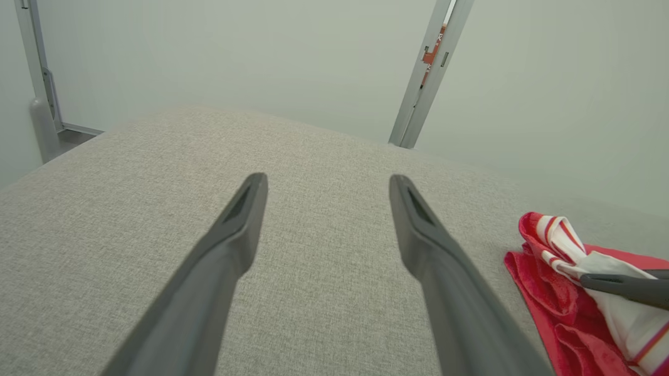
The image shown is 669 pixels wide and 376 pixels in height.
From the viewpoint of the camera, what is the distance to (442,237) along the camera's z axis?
8.0 centimetres

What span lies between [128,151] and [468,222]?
389mm

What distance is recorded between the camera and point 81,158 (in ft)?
1.03

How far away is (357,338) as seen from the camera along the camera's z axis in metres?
0.22

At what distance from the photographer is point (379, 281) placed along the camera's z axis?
257mm

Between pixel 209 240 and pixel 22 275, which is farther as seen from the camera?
pixel 22 275

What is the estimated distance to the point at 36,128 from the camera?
1.972ft

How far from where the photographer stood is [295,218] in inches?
11.49

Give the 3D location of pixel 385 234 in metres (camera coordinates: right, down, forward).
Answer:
(0.049, 0.044, 0.302)

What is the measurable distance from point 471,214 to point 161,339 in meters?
0.36

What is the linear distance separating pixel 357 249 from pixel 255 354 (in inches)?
4.69

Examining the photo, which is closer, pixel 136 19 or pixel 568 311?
pixel 568 311

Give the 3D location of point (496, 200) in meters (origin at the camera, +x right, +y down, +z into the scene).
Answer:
(0.209, 0.016, 0.406)

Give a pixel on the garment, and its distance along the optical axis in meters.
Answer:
(550, 303), 0.260 meters

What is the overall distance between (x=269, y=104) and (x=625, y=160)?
0.97 metres

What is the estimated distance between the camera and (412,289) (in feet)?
0.85

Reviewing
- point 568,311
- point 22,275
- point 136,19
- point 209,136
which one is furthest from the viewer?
point 136,19

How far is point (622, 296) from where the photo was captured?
0.22m
